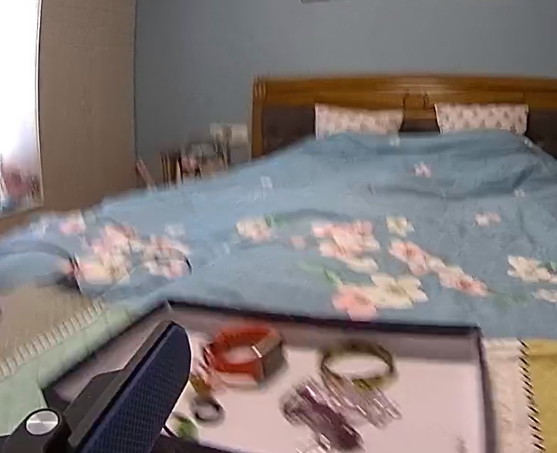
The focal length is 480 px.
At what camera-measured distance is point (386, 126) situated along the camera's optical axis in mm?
2187

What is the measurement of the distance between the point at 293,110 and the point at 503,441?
2356 mm

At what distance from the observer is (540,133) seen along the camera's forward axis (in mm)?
1947

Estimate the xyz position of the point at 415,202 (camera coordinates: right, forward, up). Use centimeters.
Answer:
(37.5, 126.5, 6.5)

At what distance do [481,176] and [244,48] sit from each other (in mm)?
1636

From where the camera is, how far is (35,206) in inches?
94.45

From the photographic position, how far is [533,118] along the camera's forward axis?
76.69 inches

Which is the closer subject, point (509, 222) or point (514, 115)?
point (509, 222)

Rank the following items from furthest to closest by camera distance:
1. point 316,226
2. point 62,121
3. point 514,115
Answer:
point 62,121, point 514,115, point 316,226

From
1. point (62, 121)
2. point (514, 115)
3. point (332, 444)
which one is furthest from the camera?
point (62, 121)

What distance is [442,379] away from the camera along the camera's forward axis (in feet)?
1.136

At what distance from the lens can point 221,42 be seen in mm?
2699

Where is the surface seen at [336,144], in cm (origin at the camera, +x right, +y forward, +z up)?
(26.0, 211.2, 36.9)

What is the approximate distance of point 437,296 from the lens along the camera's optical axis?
0.661 meters

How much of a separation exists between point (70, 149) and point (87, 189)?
27.8 centimetres

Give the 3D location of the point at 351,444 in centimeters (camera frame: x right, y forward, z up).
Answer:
(4.1, 28.2, -14.1)

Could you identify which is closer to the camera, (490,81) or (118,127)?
(490,81)

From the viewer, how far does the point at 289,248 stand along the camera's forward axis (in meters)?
0.812

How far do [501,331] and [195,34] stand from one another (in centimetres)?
270.5

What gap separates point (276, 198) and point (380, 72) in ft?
4.782

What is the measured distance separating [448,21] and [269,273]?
6.559ft

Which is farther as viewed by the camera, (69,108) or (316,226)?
(69,108)

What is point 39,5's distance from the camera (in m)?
2.187
